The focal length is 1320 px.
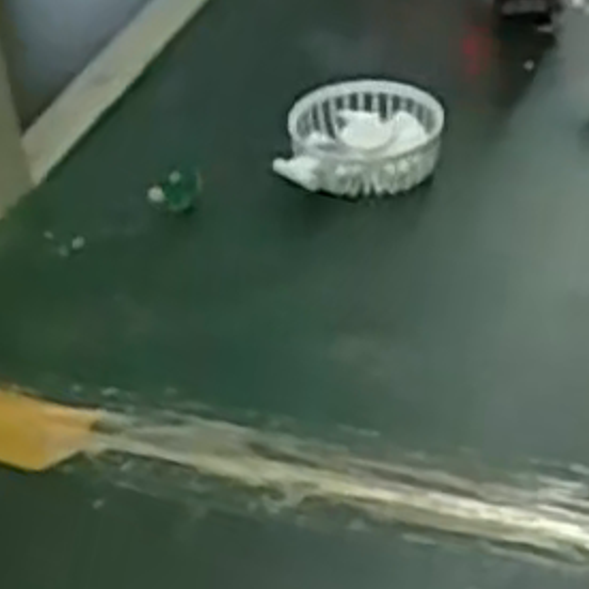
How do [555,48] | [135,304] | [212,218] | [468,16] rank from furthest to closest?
1. [468,16]
2. [555,48]
3. [212,218]
4. [135,304]

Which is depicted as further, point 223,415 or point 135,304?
point 135,304

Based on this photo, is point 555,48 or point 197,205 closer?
point 197,205

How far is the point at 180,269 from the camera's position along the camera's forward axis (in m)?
0.74

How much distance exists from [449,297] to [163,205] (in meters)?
0.19

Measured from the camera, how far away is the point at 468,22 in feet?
3.50

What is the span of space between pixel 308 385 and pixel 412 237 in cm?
13.1

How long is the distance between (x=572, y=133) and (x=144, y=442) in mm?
387

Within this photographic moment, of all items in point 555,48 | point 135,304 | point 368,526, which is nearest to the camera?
point 368,526

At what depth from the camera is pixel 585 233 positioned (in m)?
0.74

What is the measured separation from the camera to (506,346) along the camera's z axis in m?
0.66

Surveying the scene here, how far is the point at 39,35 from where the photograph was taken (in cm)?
165.9

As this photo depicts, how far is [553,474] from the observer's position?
58.1 centimetres

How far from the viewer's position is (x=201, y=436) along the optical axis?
0.61 m

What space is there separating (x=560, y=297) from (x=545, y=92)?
0.823ft

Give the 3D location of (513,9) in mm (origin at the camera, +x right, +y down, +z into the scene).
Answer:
(159, -207, 954)

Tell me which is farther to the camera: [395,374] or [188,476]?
[395,374]

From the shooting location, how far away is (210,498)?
577mm

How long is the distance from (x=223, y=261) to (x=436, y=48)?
0.35 m

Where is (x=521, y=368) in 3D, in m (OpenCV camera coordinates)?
(0.111, 0.036, 0.639)

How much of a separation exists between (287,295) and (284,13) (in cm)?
37.0

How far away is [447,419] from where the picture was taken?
61.8 cm

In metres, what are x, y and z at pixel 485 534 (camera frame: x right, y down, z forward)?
(0.081, 0.102, 0.557)
